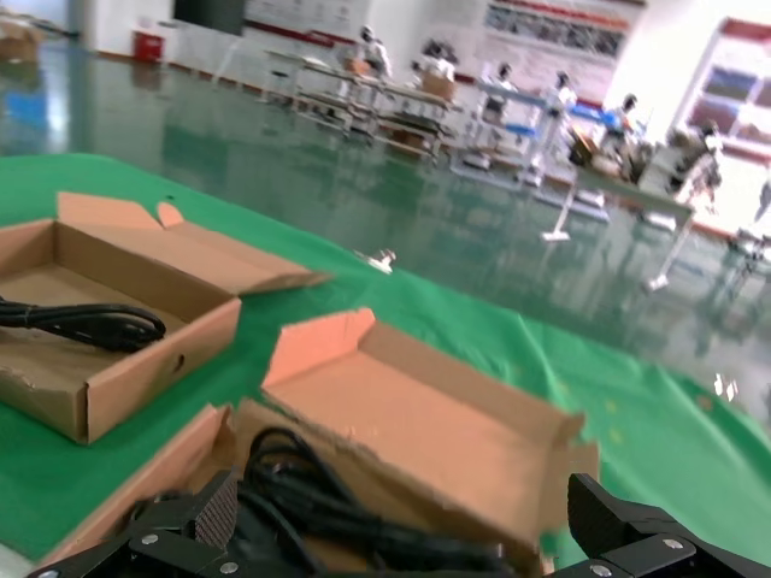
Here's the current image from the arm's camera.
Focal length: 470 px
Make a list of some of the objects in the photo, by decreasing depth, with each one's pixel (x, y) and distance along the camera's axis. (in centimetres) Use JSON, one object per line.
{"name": "red bin", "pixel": [147, 47], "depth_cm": 547.7}
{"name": "humanoid robot", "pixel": [369, 49], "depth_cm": 483.2}
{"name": "humanoid robot", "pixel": [436, 59], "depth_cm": 474.9}
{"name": "humanoid robot", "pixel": [492, 111], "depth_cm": 459.8}
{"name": "open cardboard box", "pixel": [443, 88], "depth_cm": 452.6}
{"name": "wall poster", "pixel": [584, 40], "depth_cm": 424.6}
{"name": "humanoid robot", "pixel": [560, 98], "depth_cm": 420.6}
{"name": "wall poster", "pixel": [733, 88], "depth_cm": 370.0}
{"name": "open cardboard box", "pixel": [96, 249], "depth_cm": 50.3}
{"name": "black cable", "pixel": [110, 328], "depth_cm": 41.6}
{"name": "open cardboard box", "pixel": [488, 449], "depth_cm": 41.3}
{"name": "open cardboard box", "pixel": [216, 441], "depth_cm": 34.5}
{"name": "black cable", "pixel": [281, 469], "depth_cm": 32.5}

